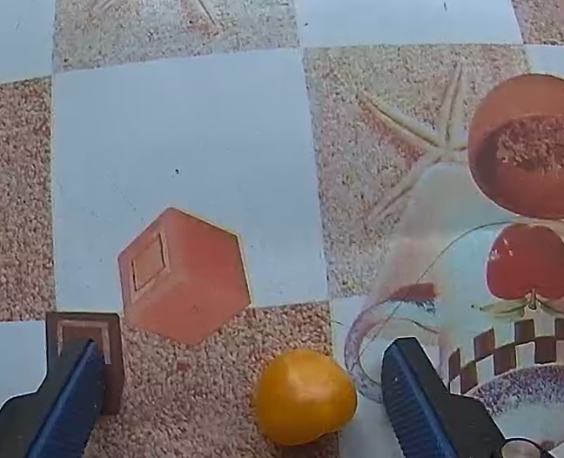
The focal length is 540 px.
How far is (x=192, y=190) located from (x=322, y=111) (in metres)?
0.037

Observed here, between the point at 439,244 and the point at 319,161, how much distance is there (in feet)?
0.119

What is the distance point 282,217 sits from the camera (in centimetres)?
12.8

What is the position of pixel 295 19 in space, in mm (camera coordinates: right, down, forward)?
(4, -55, 134)

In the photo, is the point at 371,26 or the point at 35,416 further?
the point at 371,26

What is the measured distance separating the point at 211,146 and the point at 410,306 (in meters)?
0.062

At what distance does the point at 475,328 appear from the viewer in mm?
127

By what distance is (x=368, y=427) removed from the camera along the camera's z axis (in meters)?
0.123

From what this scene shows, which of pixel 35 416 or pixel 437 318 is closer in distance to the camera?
pixel 35 416

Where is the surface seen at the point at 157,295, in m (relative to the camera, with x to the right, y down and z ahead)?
(-0.029, 0.016, 0.124)

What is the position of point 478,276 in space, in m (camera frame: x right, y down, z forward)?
(0.050, 0.012, 0.129)

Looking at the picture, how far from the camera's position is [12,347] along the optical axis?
120 mm

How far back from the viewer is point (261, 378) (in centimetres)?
11.3

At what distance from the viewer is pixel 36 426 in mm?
79

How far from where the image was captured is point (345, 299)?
4.97 inches

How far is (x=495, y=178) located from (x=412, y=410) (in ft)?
0.216

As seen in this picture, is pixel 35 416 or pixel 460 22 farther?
pixel 460 22

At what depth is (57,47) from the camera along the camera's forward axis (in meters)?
0.129

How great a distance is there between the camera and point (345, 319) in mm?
125

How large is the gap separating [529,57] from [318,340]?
0.323 feet

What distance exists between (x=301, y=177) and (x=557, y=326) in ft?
0.260
